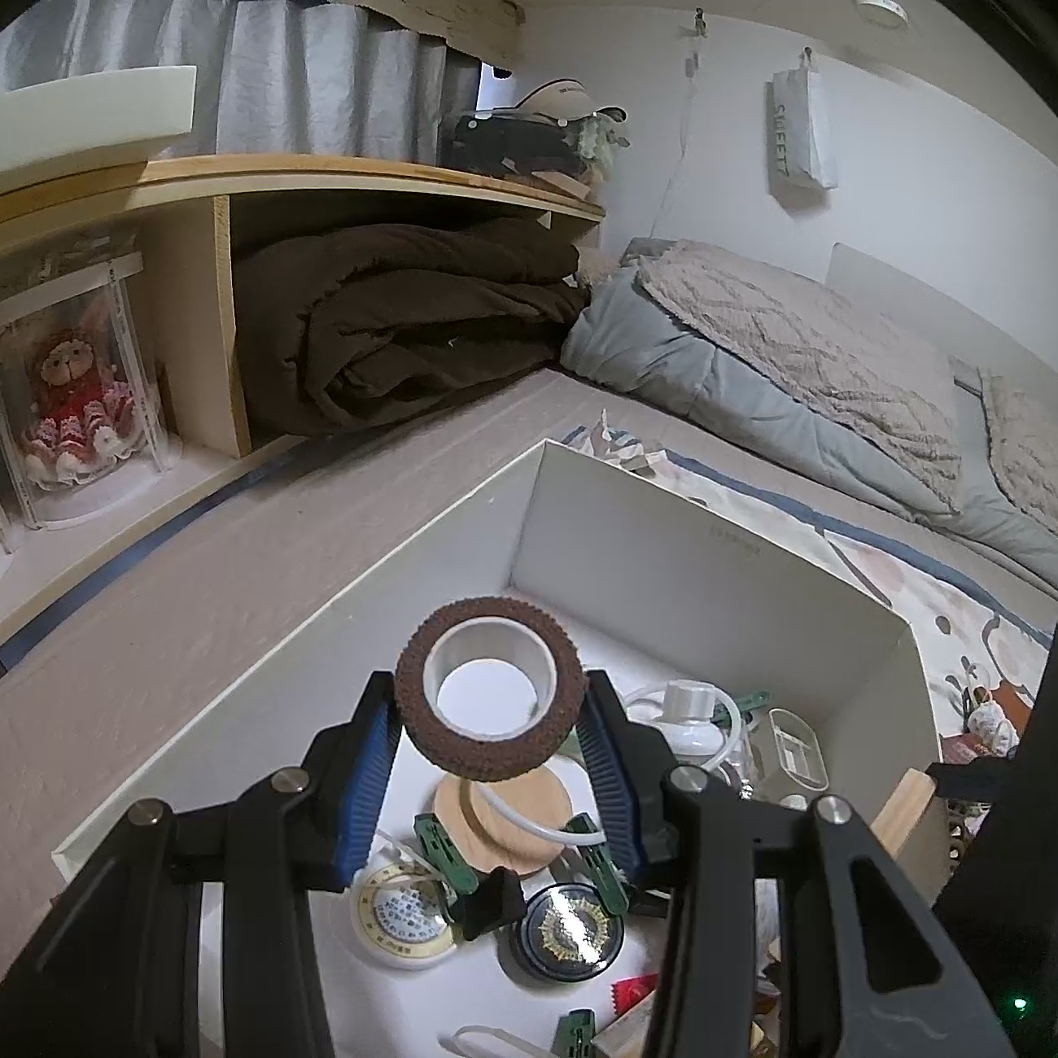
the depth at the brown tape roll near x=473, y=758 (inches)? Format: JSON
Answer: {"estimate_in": 3.8}
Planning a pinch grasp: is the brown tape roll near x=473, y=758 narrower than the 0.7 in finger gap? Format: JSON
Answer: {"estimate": false}
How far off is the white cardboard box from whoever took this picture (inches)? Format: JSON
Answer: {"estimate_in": 11.7}
